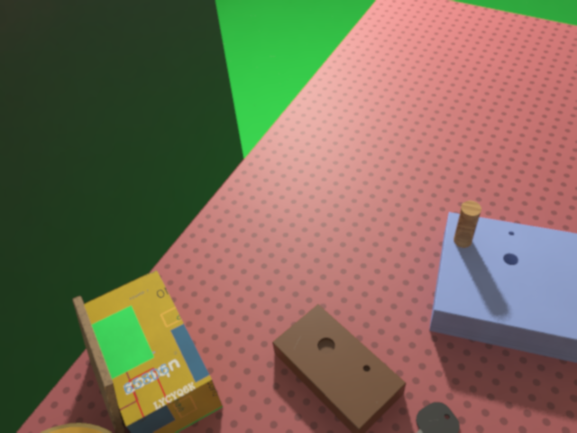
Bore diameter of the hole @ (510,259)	12 mm
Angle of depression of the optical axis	50 degrees
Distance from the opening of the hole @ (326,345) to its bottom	4 mm
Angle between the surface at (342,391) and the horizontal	0 degrees
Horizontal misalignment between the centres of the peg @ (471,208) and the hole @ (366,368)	136 mm
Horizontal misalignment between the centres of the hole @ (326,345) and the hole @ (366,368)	35 mm
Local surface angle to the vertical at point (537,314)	90 degrees
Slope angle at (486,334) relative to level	90 degrees
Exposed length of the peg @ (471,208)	41 mm
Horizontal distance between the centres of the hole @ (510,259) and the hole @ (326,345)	163 mm
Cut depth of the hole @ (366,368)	4 mm
